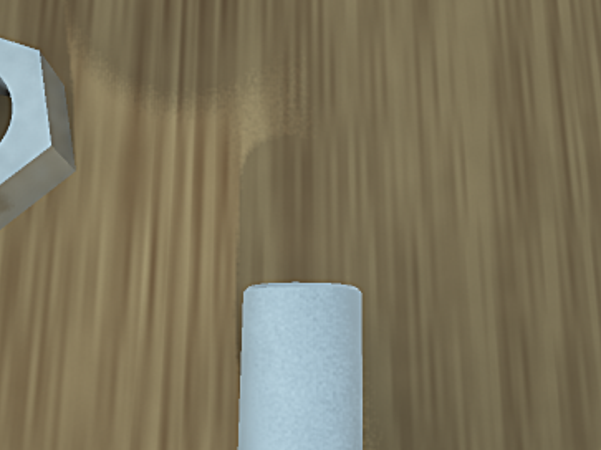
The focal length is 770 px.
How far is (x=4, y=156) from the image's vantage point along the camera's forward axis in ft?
0.54

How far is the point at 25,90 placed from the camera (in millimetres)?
167

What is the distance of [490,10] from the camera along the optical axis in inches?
7.73

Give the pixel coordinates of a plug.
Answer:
[302, 396]

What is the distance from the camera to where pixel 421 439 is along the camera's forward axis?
174 mm

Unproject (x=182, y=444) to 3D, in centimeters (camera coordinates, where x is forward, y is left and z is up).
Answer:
(17.3, 2.5, -4.7)

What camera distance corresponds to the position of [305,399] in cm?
14.2

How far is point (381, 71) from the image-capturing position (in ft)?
0.63

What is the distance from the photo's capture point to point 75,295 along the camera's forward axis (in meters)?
0.18

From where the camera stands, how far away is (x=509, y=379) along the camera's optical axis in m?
0.18
